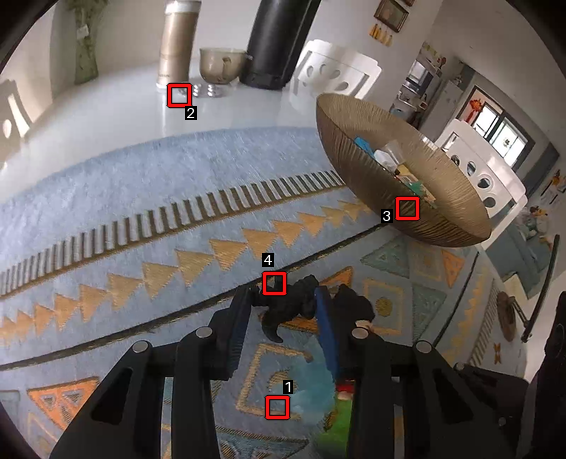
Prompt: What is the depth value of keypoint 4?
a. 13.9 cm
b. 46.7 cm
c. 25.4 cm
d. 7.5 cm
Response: a.

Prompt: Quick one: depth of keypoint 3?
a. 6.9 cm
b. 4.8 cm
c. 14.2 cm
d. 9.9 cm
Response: c.

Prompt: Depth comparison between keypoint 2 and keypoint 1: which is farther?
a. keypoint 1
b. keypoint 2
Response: b.

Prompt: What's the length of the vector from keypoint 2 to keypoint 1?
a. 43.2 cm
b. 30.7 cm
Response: a.

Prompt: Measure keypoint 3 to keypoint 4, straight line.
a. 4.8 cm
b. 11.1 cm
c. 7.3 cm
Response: b.

